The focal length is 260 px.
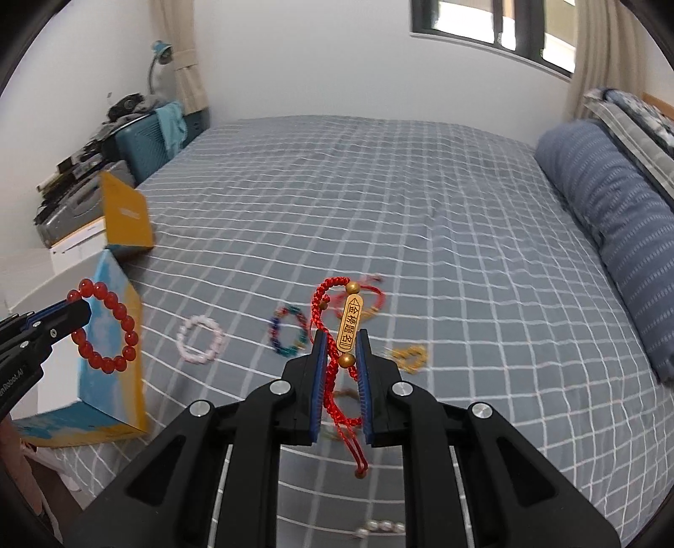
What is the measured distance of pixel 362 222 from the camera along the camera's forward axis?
484 millimetres

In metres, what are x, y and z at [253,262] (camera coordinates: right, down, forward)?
(-0.146, -0.020, 0.402)

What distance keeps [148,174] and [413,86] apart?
3.663ft

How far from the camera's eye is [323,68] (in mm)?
798

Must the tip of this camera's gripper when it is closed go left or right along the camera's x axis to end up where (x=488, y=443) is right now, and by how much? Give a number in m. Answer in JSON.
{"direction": "right", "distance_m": 0.036}

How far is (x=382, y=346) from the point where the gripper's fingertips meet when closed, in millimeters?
173

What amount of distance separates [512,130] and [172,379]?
4.133 ft

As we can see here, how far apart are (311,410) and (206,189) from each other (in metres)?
0.730

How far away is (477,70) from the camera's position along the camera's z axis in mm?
653

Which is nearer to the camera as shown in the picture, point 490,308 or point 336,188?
point 490,308

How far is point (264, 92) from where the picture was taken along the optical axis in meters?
0.907

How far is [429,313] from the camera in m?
0.323

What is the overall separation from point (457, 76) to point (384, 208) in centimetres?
72.5

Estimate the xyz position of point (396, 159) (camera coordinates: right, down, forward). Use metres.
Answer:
(0.157, -0.344, 0.709)

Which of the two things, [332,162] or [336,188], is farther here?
[332,162]

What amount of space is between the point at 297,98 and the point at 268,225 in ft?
2.561

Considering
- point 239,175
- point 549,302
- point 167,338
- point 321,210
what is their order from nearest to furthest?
point 167,338 < point 549,302 < point 321,210 < point 239,175

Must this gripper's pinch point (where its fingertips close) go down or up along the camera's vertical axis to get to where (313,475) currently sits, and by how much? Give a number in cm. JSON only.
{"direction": "down", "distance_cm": 15.0}

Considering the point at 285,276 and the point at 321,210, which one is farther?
the point at 321,210

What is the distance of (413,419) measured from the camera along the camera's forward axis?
0.061 meters

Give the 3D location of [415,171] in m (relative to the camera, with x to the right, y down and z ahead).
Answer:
(0.199, -0.284, 0.659)

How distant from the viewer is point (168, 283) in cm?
36.4

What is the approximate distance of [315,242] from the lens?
1.449 feet

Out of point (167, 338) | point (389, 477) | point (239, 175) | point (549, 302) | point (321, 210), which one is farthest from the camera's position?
point (239, 175)

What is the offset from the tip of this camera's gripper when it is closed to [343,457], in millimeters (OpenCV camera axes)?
(-1, 135, 71)

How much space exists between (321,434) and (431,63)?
1117 millimetres

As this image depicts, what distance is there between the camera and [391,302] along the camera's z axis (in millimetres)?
340
